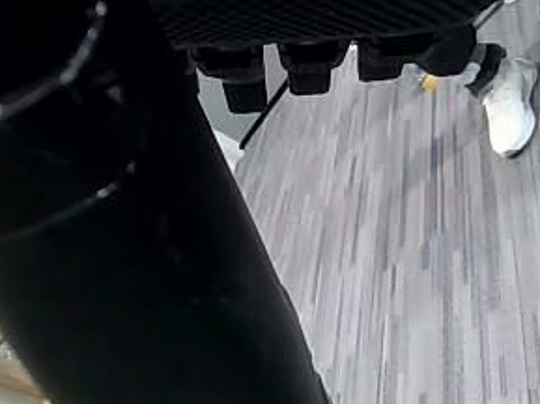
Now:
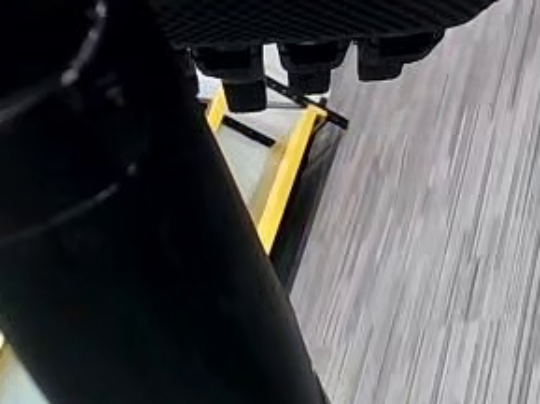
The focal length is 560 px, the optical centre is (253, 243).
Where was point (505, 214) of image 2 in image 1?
[355, 353]
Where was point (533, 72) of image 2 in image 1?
[367, 234]
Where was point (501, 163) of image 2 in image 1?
[350, 309]
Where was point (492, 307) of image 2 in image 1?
out of view
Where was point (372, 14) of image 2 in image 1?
on the gripper
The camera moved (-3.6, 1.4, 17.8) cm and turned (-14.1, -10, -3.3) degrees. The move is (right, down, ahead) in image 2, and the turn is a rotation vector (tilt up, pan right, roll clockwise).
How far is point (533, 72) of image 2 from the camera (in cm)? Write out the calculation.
In image 1: (367, 234)
Lens distortion: small
With the camera's turn undone = (367, 234) rotated by (14.1, 10, 3.3) degrees = (485, 98)
Disparity in x = 485 - 533 = -48 px
Pixels from centre = 485 - 253 = 232 px
Depth = (focal length × move right - pixels from centre × move ahead) / disparity = (560 × (-3.6) - 232 × 17.8) / (-48) = (-2016 - 4129.6) / (-48) = -6145.6 / (-48) = 128.0 cm
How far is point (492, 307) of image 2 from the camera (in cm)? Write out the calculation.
In image 1: out of view, so can't triangulate
Depth ≈ 107.9 cm
